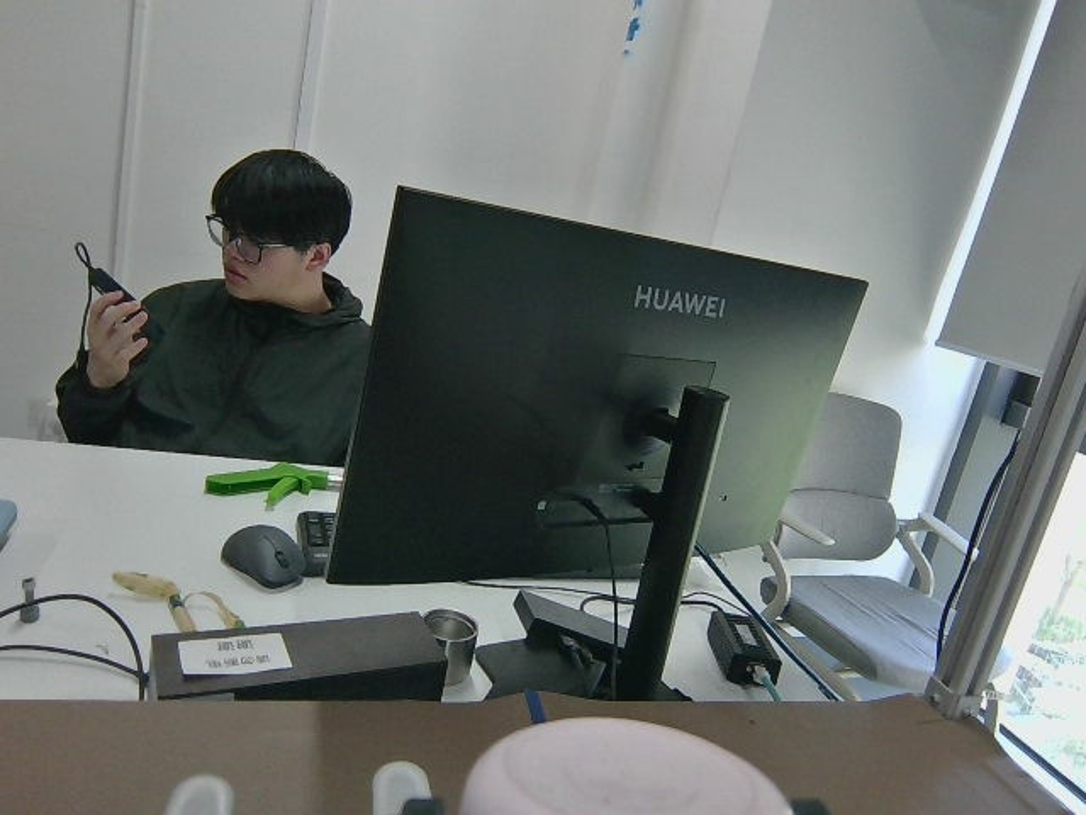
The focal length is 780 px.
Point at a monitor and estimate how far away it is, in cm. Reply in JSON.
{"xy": [533, 335], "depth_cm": 61.8}
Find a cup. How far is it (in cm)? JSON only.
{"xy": [453, 629], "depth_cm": 75.7}
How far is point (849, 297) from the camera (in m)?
0.806
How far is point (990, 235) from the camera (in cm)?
197.8
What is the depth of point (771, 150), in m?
1.820
